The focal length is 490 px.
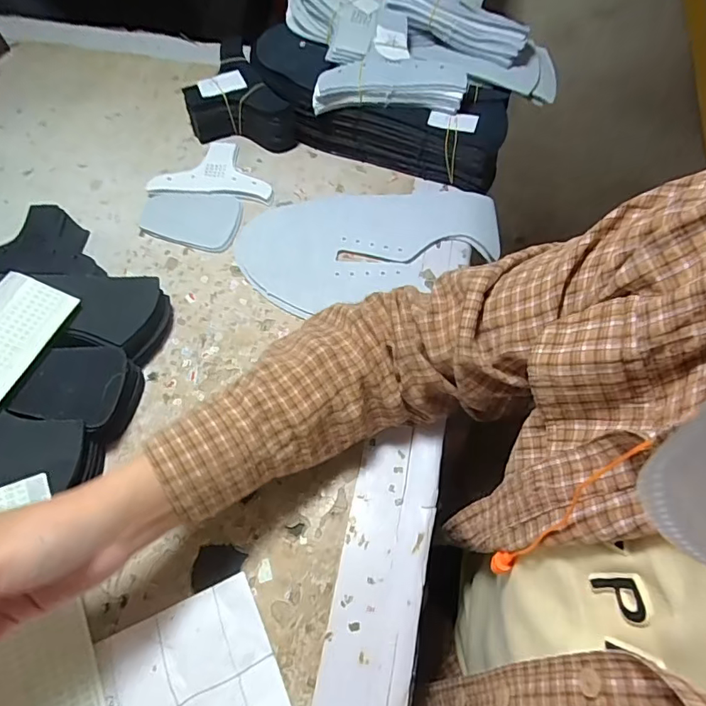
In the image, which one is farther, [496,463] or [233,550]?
[496,463]

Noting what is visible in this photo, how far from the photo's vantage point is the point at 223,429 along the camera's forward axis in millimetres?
297

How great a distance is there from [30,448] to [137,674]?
170 mm

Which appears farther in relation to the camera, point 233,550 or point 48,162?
point 48,162

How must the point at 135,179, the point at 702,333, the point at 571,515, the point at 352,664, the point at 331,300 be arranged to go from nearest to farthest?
the point at 702,333 < the point at 571,515 < the point at 352,664 < the point at 331,300 < the point at 135,179

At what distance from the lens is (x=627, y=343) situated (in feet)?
0.696

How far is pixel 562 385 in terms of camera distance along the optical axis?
0.236 m

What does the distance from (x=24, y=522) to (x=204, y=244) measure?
31.1 cm

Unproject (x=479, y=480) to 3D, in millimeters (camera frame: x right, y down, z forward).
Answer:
(136, 137, 531)

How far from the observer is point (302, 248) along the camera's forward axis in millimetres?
476

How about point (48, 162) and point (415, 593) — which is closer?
point (415, 593)

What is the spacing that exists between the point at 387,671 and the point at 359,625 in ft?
0.103

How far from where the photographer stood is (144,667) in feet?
1.039

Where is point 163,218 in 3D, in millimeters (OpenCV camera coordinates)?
(-190, -134, 494)

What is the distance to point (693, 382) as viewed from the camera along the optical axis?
0.666 ft

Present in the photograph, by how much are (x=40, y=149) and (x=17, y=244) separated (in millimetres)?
173

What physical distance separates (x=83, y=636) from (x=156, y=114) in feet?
1.757

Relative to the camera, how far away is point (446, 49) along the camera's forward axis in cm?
50.4

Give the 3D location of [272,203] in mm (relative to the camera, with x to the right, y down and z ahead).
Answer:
(-82, -154, 508)

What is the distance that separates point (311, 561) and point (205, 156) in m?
0.436

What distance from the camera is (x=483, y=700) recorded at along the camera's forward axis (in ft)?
0.930

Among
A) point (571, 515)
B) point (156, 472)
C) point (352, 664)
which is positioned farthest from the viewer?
point (352, 664)

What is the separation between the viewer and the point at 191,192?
1.665 ft
